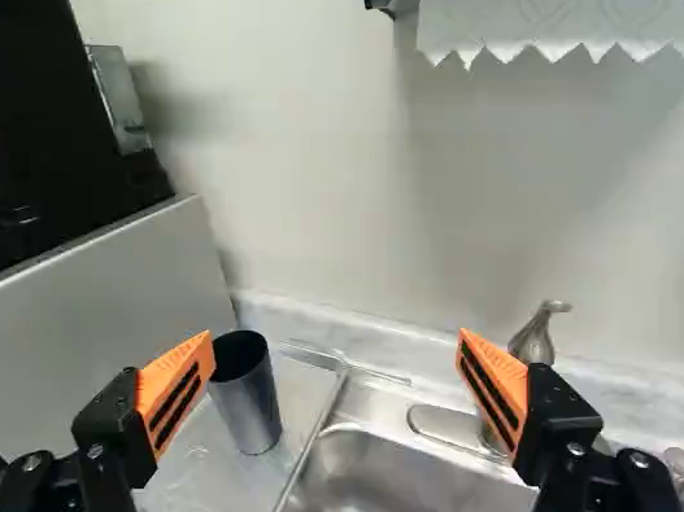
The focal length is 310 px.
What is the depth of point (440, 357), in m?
0.51
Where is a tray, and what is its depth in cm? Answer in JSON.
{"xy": [210, 495], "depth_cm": 40.7}
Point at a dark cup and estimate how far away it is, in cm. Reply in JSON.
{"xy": [245, 397], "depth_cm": 37.9}
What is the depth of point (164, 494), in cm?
40.7
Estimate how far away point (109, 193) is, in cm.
38.2
